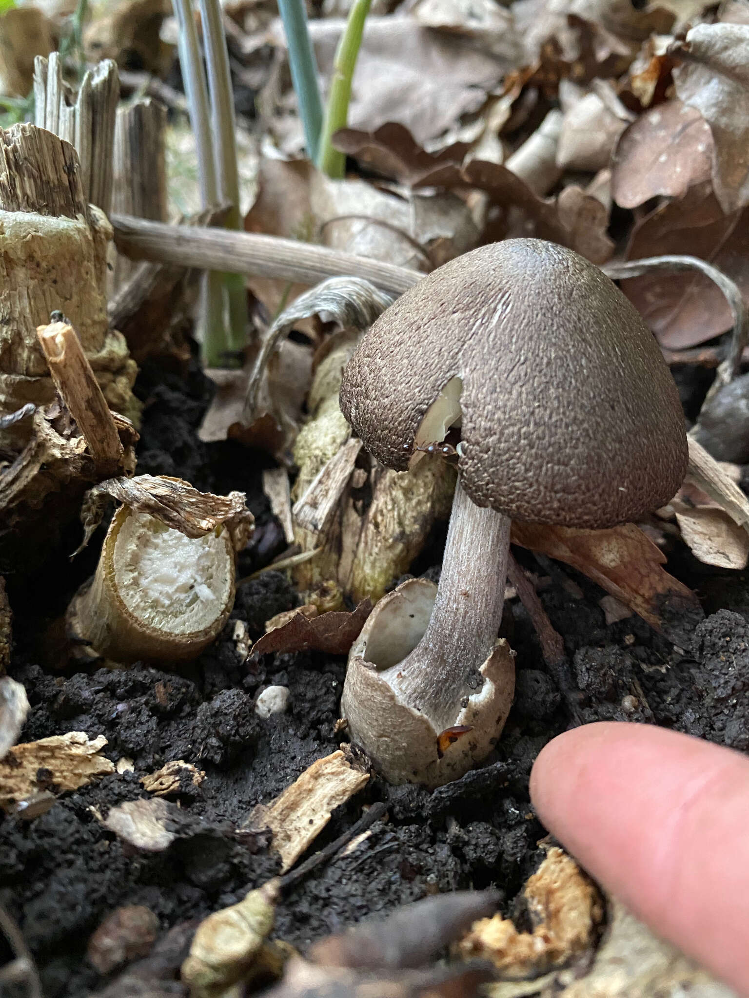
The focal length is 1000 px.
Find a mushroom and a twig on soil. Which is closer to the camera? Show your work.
Mushroom: at (516, 458), depth ≈ 11.4 cm
Twig on soil: at (251, 254), depth ≈ 16.0 cm
Depths: 11.4 < 16.0
Closer to the camera: mushroom
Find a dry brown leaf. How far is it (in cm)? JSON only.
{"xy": [498, 187], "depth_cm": 18.5}
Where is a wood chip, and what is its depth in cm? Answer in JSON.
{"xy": [549, 919], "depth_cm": 10.6}
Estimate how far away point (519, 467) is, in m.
0.114
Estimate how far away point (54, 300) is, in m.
0.135
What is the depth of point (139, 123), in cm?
17.3
